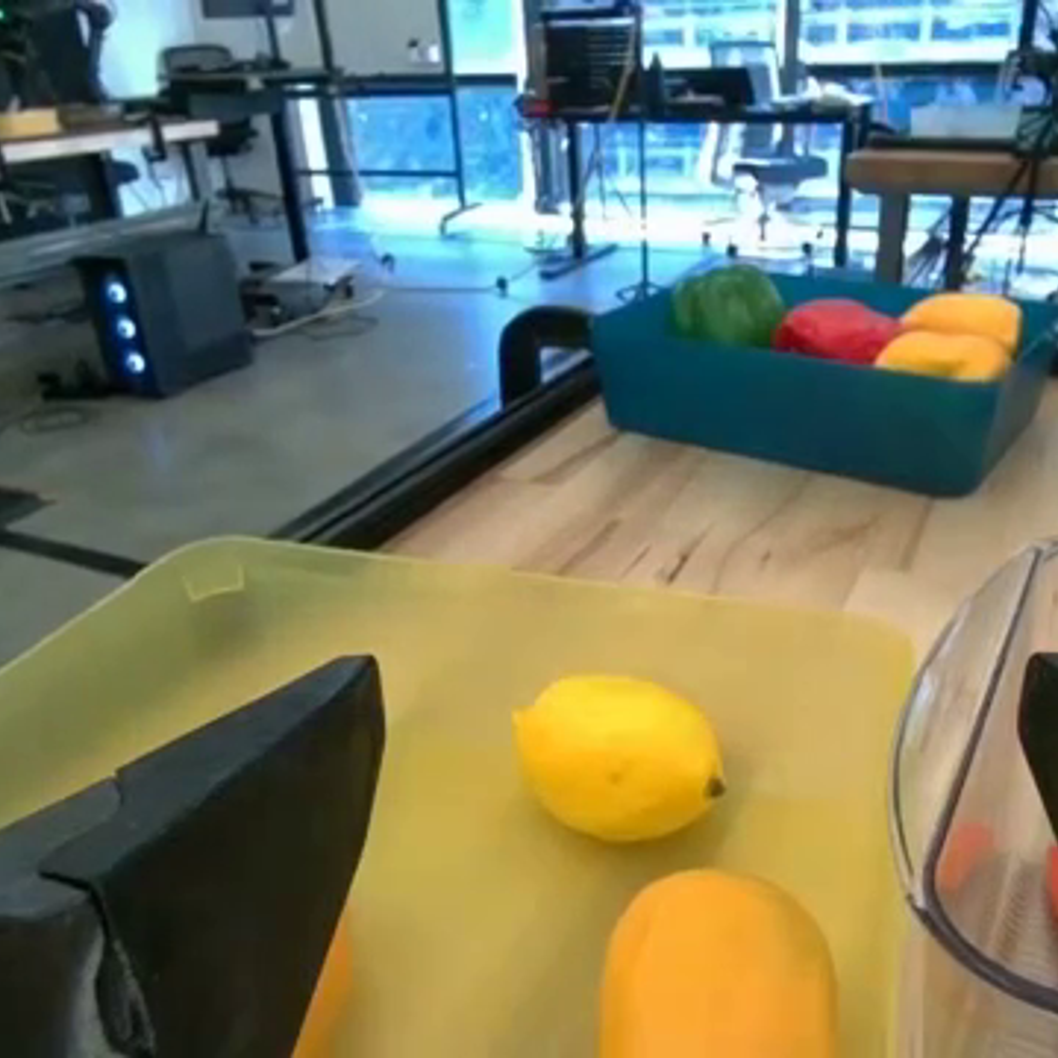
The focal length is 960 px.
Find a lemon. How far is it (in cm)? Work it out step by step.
Pixel: (615, 739)
Opposite edges: (521, 759), (718, 759)
Size in the image = 718 - 521 = 197 px
True size: about 5.9 cm
Distance from the camera = focal length * true size / size in the image = 960 * 5.9 / 197 = 28.8 cm
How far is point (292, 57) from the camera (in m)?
4.402
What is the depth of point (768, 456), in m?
0.557
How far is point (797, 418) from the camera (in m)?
0.531
